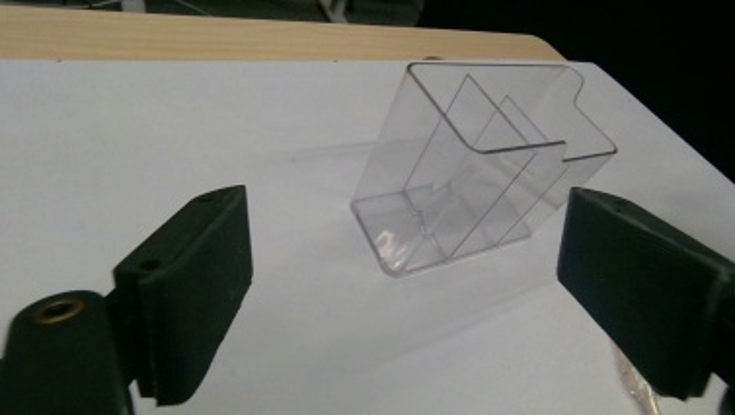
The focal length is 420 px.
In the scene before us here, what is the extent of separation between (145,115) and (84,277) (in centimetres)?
11.5

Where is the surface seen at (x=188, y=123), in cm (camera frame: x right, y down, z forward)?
(-11.4, -5.3, 27.2)

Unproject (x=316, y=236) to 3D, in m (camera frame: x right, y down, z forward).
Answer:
(-0.029, 0.017, 0.246)

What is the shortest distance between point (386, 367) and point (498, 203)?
101 millimetres

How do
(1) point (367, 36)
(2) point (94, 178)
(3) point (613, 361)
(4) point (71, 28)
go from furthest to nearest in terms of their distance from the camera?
1. (1) point (367, 36)
2. (4) point (71, 28)
3. (3) point (613, 361)
4. (2) point (94, 178)

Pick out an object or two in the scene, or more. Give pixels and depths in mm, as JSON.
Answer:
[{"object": "box", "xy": [472, 170], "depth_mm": 178}]

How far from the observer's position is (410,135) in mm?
202

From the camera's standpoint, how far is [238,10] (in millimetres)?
1545

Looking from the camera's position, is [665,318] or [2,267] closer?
[665,318]

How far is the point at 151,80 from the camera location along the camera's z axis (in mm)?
286

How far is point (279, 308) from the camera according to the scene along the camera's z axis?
0.690ft

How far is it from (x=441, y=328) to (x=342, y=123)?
0.17 m

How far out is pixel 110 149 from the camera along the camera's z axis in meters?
0.24

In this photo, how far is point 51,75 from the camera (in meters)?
0.26

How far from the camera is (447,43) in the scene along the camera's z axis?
1.656 ft

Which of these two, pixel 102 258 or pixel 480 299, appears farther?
pixel 480 299

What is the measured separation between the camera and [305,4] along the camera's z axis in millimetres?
1719
